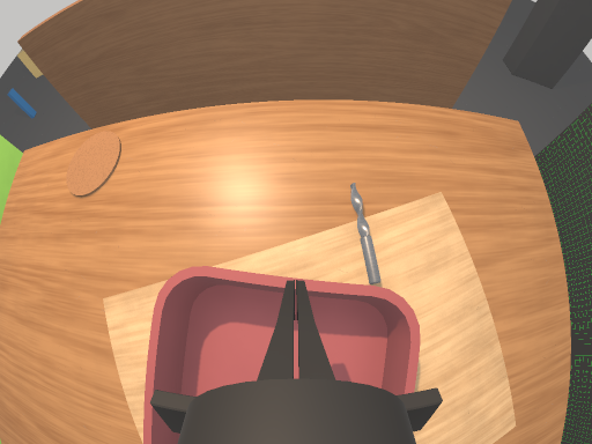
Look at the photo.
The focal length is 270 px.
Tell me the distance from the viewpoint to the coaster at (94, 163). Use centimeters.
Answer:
27.6cm
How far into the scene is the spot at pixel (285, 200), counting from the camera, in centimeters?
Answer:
25.5cm
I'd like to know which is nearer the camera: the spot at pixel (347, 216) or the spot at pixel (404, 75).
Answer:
the spot at pixel (347, 216)
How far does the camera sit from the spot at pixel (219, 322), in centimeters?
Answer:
21.5cm
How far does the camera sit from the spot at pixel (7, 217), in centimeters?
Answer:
26.2cm
